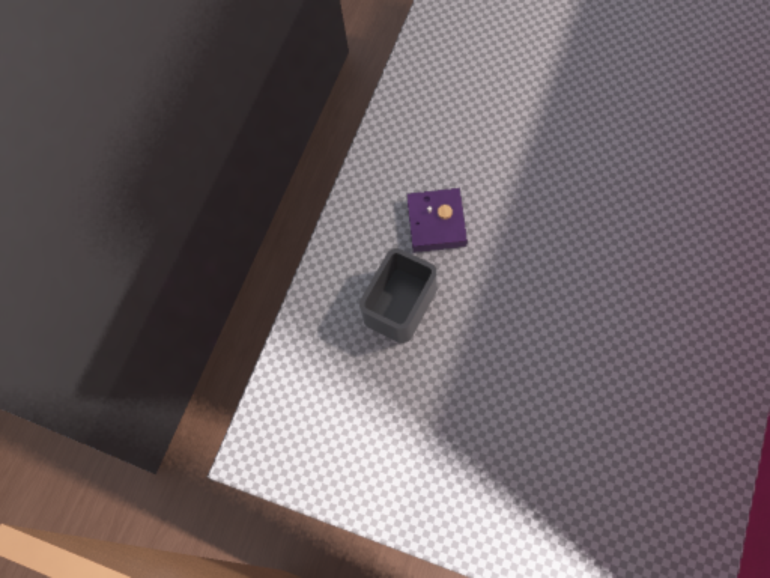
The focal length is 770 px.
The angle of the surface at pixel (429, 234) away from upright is 90 deg.
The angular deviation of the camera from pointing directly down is 22 deg.
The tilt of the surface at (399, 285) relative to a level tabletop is 1 deg.
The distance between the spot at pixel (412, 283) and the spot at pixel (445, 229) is 0.08 m.
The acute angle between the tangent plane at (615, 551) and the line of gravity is 90 deg.
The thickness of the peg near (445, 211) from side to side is 0.02 m.
